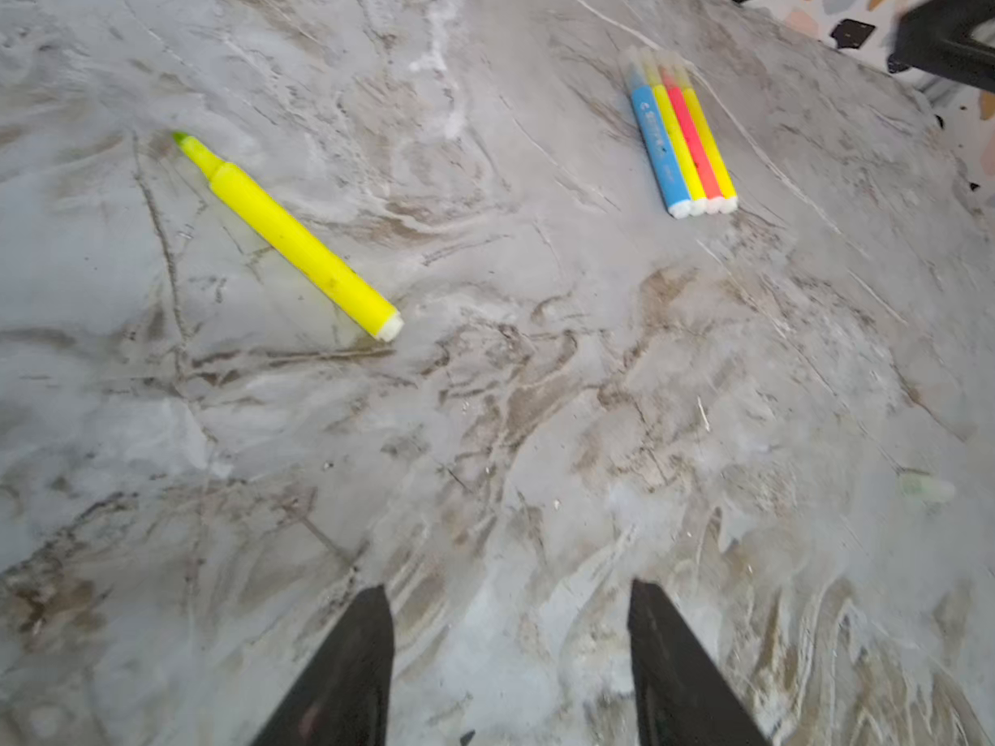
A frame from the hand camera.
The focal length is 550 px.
| the yellow pen at pixel (235, 188) depth along approach from fingertips (inches) | 6.7 |
| lateral and vertical TCP move to the yellow pen at pixel (235, 188) (inches) | 4.6 left, then 1.0 up |
| left or right from the gripper to the blue pen at pixel (668, 174) | right |
